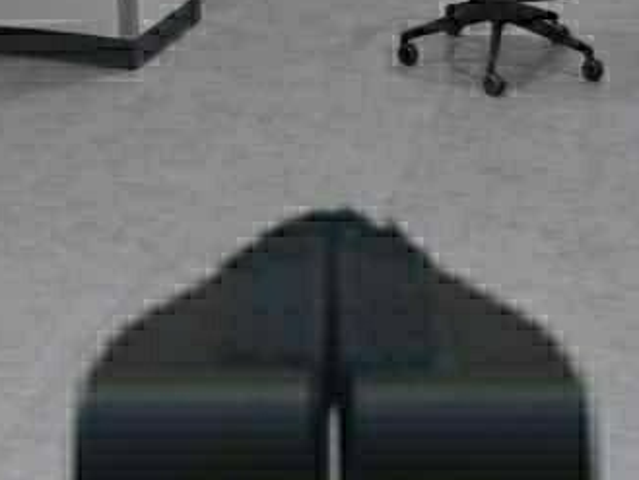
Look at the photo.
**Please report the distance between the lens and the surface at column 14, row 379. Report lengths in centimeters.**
Maybe 228.8 centimeters.

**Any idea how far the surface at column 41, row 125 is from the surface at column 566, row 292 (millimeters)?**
I'd say 1494 millimeters.

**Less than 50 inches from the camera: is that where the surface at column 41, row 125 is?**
nope

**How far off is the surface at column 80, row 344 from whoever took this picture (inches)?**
That's 93.9 inches.

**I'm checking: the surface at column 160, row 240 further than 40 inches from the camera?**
yep

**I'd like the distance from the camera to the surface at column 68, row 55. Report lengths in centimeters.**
I'd estimate 379.5 centimeters.

